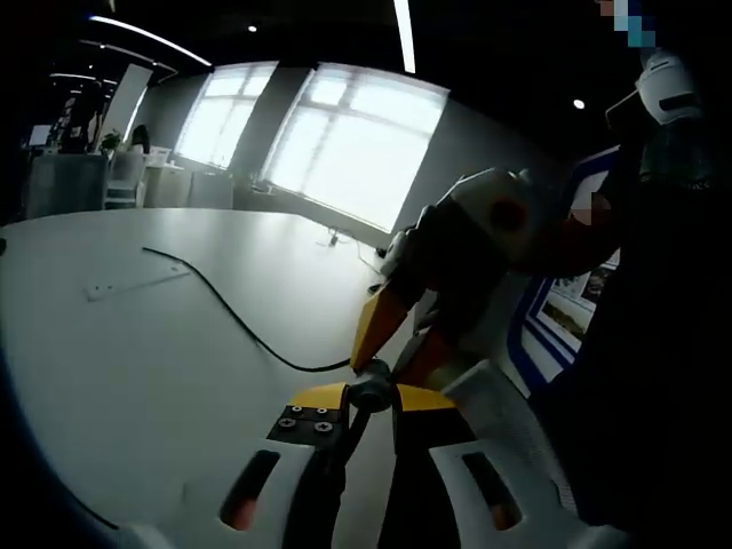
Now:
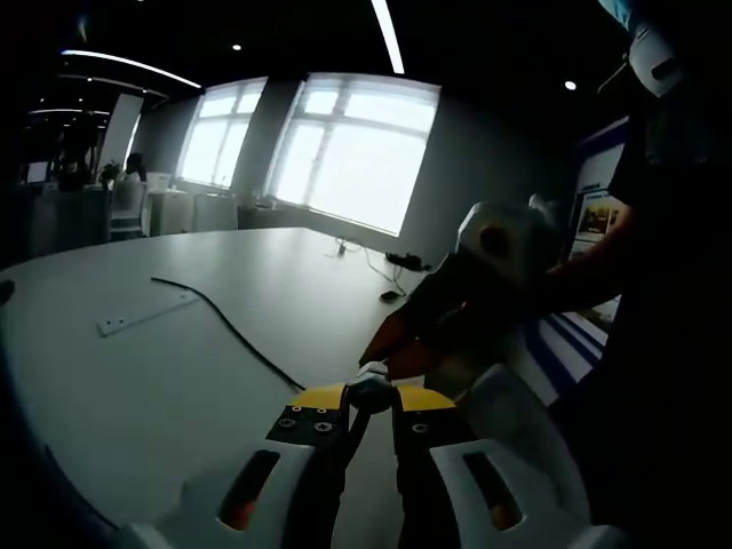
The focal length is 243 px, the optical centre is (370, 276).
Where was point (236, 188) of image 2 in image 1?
[233, 169]
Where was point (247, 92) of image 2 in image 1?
[256, 74]
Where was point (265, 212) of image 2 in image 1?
[261, 195]
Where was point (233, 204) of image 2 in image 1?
[230, 184]
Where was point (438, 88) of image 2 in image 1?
[447, 91]
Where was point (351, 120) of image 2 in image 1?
[356, 113]
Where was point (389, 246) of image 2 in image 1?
[380, 241]
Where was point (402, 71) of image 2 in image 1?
[413, 70]
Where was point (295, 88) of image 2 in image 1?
[304, 76]
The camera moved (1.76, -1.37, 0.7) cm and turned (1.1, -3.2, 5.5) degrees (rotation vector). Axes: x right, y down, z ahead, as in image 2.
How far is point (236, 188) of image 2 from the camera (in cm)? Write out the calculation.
Match in image 1: (233, 169)
Lens distortion: too large to triangulate
Depth: about 298.9 cm
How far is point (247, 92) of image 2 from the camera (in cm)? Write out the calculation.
Match in image 1: (256, 74)
Lens distortion: too large to triangulate
Depth: about 275.8 cm
